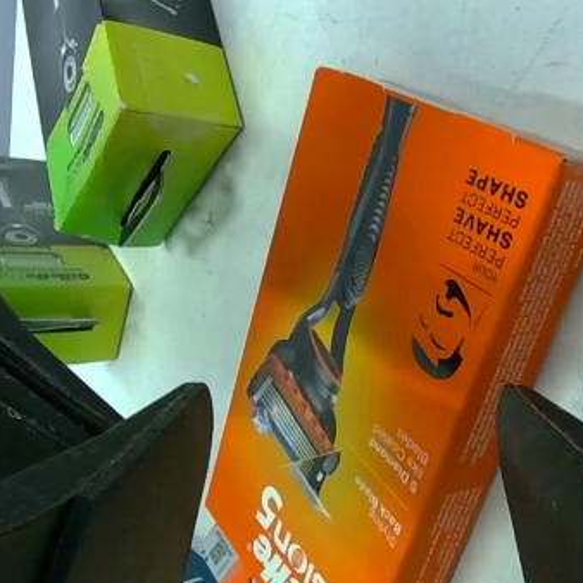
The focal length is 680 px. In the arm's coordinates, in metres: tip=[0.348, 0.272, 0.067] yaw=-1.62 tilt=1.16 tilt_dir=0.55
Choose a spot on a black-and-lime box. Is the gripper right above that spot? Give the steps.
Black-and-lime box: pixel (137, 100)
Spot straight below the gripper: (451, 375)
Offset right in the picture ~ -0.145 m
Offset up in the picture ~ 0.097 m
Picture right, in the arm's axes = (cos(yaw), sin(yaw)) = (cos(-1.62), sin(-1.62)) = (-0.049, -0.999)
Picture up, in the arm's axes = (-sin(yaw), cos(yaw)) = (0.999, -0.049)
Move = offset right * picture right + offset up * picture up = -0.145 * (-0.049, -0.999) + 0.097 * (0.999, -0.049) = (0.104, 0.140) m
Target = tip + move = (0.348, 0.272) + (0.104, 0.140) = (0.452, 0.412) m
Distance to move = sqrt(0.104**2 + 0.140**2) = 0.174 m
Lined up (within 0.02 m)? 0.174 >= 0.02, so no
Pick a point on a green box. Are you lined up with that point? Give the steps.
Green box: pixel (68, 287)
Spot straight below the gripper: (451, 375)
Offset right in the picture ~ -0.270 m
Offset up in the picture ~ 0.024 m
Picture right, in the arm's axes = (cos(yaw), sin(yaw)) = (cos(-1.62), sin(-1.62)) = (-0.049, -0.999)
Picture up, in the arm's axes = (-sin(yaw), cos(yaw)) = (0.999, -0.049)
Move = offset right * picture right + offset up * picture up = -0.270 * (-0.049, -0.999) + 0.024 * (0.999, -0.049) = (0.037, 0.269) m
Target = tip + move = (0.348, 0.272) + (0.037, 0.269) = (0.385, 0.541) m
Distance to move = sqrt(0.037**2 + 0.269**2) = 0.272 m
Lined up (within 0.02 m)? 0.272 >= 0.02, so no
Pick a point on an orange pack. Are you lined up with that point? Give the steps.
Orange pack: pixel (435, 230)
Spot straight below the gripper: (451, 375)
Offset right in the picture ~ -0.006 m
Offset up in the picture ~ 0.037 m
Picture right, in the arm's axes = (cos(yaw), sin(yaw)) = (cos(-1.62), sin(-1.62)) = (-0.049, -0.999)
Picture up, in the arm's axes = (-sin(yaw), cos(yaw)) = (0.999, -0.049)
Move = offset right * picture right + offset up * picture up = -0.006 * (-0.049, -0.999) + 0.037 * (0.999, -0.049) = (0.037, 0.004) m
Target = tip + move = (0.348, 0.272) + (0.037, 0.004) = (0.385, 0.276) m
Distance to move = sqrt(0.037**2 + 0.004**2) = 0.037 m
Lined up (within 0.02 m)? 0.037 >= 0.02, so no
